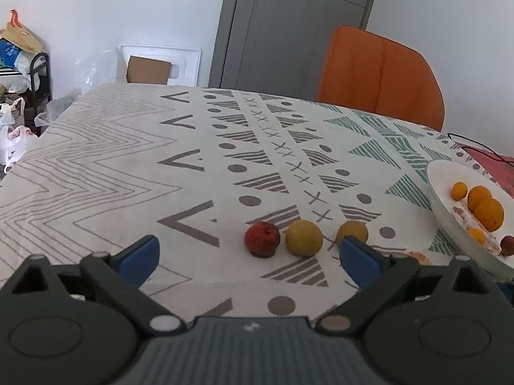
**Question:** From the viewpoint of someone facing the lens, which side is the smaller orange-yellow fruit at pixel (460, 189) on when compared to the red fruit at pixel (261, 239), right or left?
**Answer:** left

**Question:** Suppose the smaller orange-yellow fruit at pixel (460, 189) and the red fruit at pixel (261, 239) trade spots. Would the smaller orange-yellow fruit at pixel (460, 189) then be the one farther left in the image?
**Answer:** yes

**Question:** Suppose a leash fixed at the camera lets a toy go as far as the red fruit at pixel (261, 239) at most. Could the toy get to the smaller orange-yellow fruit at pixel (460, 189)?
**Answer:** no

